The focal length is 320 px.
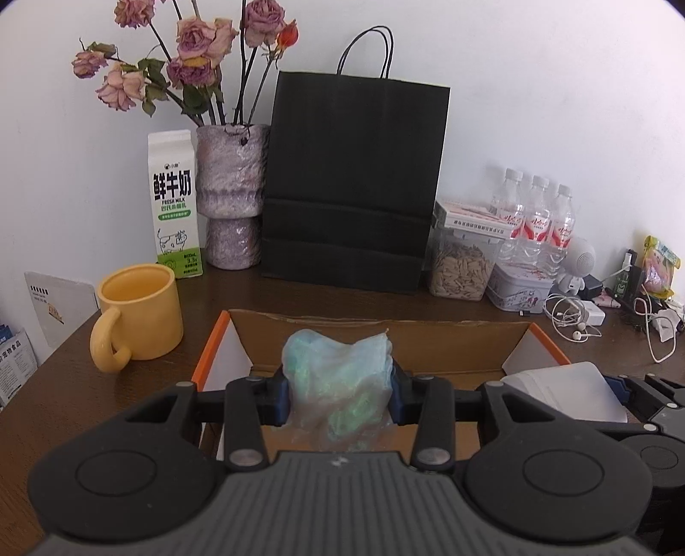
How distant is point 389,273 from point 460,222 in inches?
5.72

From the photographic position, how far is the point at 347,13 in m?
0.409

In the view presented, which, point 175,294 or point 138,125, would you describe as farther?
point 138,125

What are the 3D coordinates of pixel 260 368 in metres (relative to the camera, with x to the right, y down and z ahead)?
(-0.082, 0.085, 0.312)

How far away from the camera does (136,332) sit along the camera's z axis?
10.99 inches

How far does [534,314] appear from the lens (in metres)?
0.484

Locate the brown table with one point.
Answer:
[52,385]

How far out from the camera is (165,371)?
0.958 ft

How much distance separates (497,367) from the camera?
1.117 ft

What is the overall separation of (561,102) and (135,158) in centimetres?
88.4

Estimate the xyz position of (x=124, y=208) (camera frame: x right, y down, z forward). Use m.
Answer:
(-0.494, -0.178, 0.594)

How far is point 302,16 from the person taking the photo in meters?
0.415

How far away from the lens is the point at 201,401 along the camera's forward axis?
94 millimetres

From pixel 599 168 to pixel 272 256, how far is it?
0.692 meters

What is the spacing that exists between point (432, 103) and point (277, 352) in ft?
1.246

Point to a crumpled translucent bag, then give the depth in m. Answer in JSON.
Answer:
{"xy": [338, 377], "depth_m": 0.119}

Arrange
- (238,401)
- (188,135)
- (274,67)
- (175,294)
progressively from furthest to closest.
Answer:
(274,67), (188,135), (175,294), (238,401)

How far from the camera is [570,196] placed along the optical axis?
1.597 ft

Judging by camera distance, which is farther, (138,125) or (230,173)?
(138,125)
